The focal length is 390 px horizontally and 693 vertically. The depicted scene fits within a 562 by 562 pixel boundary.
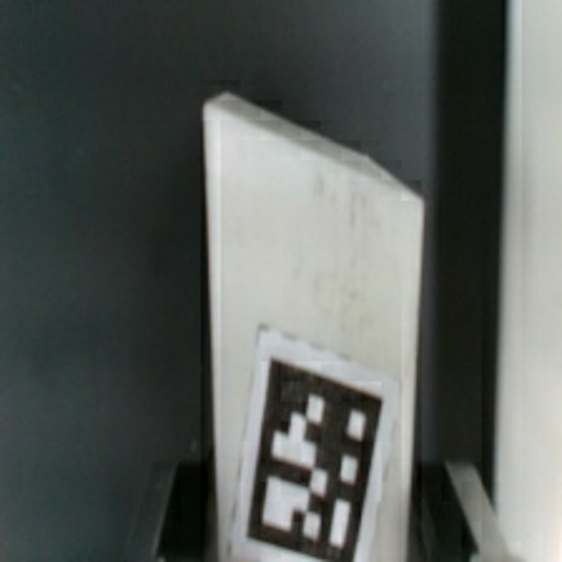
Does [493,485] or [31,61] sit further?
[493,485]

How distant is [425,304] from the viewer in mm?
112

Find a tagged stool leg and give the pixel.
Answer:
(314, 302)

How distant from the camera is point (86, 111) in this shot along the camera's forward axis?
0.326ft

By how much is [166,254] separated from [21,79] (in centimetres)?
4.2

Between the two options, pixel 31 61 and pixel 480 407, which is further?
pixel 480 407

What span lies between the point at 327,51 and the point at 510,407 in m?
0.081

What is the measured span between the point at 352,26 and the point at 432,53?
2.1 centimetres

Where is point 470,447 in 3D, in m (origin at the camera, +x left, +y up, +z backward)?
(-0.056, -0.029, -0.120)

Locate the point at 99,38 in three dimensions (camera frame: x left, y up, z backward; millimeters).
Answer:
(45, 32, -97)

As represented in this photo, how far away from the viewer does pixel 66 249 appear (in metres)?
0.105

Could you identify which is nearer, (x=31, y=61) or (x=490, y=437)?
(x=31, y=61)

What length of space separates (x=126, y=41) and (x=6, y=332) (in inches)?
2.20

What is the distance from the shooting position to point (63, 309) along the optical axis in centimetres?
10.7

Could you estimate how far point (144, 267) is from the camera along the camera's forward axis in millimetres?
107

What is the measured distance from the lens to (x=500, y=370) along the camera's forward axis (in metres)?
0.117

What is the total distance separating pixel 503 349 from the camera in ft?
0.380

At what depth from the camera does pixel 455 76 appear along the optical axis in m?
0.103
